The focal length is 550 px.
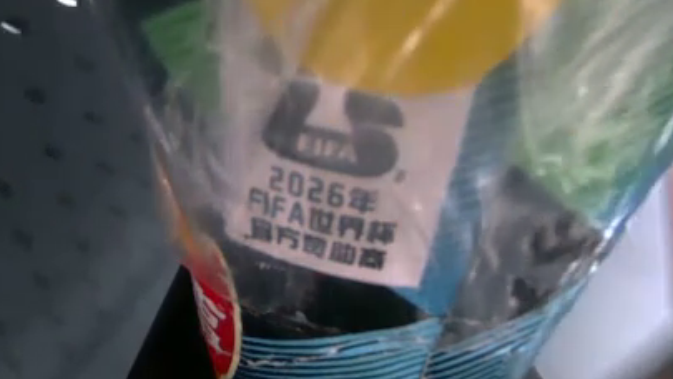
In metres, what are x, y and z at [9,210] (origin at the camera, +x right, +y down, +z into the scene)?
(-0.118, 0.007, 0.184)

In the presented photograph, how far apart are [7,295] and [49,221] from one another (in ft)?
0.107

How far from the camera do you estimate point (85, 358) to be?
0.816 ft

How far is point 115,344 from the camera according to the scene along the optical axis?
25.9 cm

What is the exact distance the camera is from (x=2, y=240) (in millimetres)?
184

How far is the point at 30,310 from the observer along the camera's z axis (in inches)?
8.26

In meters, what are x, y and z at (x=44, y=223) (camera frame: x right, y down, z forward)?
(-0.116, 0.013, 0.203)

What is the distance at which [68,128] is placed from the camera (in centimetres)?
20.4

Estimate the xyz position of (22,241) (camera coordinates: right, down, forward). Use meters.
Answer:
(-0.120, 0.020, 0.195)

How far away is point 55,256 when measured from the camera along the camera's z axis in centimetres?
21.6

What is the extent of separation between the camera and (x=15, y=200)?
0.185m

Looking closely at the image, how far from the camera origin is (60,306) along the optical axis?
9.03 inches

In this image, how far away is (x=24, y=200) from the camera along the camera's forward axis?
7.48 inches
